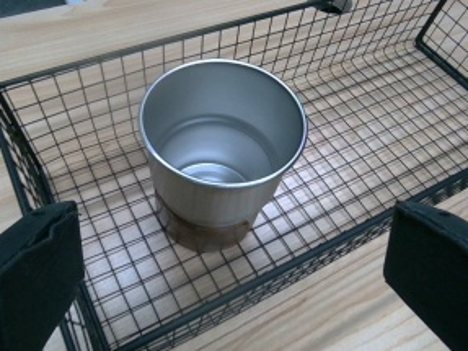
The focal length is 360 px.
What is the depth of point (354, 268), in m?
0.222
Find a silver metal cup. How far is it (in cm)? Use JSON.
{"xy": [222, 147], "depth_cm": 23.6}
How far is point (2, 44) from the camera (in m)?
0.304
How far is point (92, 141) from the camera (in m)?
0.258
